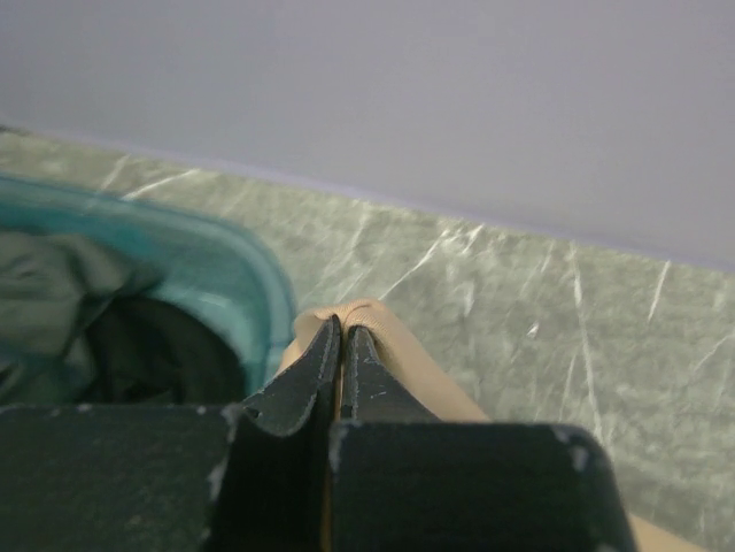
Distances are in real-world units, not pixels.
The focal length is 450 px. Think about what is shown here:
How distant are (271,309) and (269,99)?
0.498 ft

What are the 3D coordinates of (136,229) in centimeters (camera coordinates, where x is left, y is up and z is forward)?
(16.1, 3.5, 31.4)

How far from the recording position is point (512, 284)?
39.2 centimetres

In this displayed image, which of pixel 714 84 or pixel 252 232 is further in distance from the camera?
pixel 252 232

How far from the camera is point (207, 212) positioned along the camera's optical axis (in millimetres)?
394

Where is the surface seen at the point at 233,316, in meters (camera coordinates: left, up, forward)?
(0.103, -0.030, 0.351)

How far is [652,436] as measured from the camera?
35.8cm

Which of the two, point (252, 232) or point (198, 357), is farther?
point (252, 232)

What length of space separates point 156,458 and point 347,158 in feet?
1.162

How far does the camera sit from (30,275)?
29.9cm

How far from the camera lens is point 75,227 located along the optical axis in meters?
0.321

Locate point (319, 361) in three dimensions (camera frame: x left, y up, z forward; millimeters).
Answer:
(11, -19, 106)

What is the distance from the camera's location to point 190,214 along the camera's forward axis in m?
0.302

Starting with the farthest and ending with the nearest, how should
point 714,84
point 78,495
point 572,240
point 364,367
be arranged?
1. point 572,240
2. point 714,84
3. point 364,367
4. point 78,495

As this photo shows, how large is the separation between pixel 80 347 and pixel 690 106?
0.417 meters

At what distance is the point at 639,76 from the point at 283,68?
0.694ft

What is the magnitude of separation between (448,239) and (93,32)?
0.304 meters

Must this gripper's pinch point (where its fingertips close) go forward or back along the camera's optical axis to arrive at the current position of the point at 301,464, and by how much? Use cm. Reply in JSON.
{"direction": "back", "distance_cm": 9.9}

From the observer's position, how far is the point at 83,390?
0.301 metres

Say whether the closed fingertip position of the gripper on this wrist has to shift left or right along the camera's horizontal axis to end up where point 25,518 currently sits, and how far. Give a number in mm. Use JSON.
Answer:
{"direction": "left", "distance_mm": 17}

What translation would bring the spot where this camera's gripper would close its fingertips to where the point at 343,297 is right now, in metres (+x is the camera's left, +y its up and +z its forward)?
(0.012, 0.002, 0.228)

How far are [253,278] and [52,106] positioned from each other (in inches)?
10.28

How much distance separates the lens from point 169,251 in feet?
1.104

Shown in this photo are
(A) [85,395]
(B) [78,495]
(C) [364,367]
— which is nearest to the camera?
(B) [78,495]

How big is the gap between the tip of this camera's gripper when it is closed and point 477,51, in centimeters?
19.0

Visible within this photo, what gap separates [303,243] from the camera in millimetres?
391
